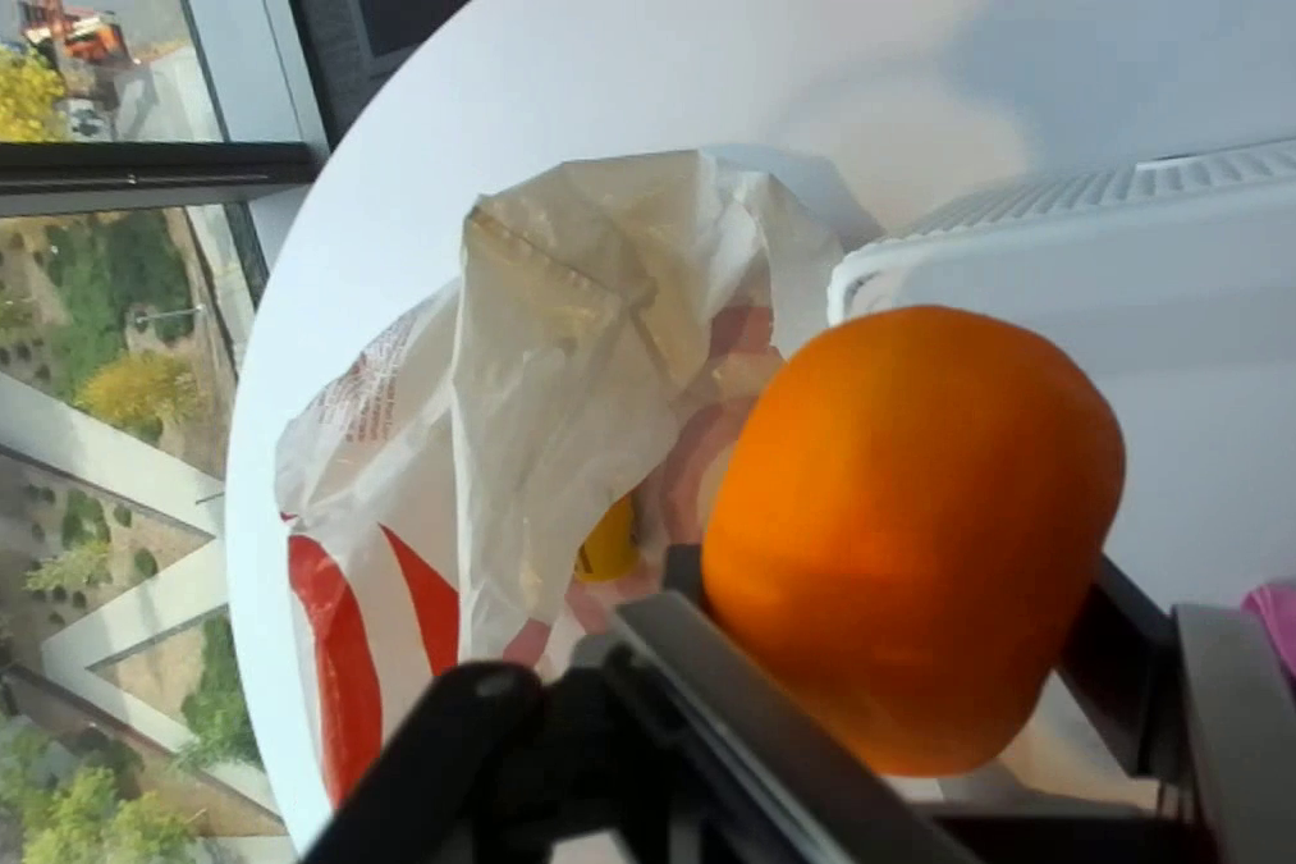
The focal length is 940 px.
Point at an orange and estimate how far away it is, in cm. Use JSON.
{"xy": [920, 490], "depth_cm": 11.9}
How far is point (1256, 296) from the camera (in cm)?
21.4
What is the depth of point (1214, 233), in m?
0.21
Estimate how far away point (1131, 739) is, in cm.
13.6
